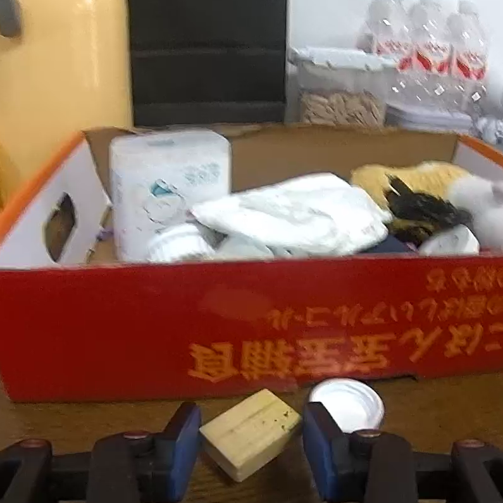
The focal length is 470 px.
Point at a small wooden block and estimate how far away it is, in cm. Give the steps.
Pixel: (248, 435)
Edges: (234, 407), (272, 458)
Apparent size = √((272 - 234)² + (458 - 407)²) = 64 px
Real size ≈ 2.2 cm
Distance = focal length · real size / apparent size = 470 · 2.2 / 64 = 16.2 cm
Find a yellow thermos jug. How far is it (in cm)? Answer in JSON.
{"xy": [54, 38], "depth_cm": 31.0}
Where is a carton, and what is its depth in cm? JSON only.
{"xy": [72, 324], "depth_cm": 17.0}
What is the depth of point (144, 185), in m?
0.236
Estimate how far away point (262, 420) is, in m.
0.156
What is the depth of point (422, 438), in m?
0.185
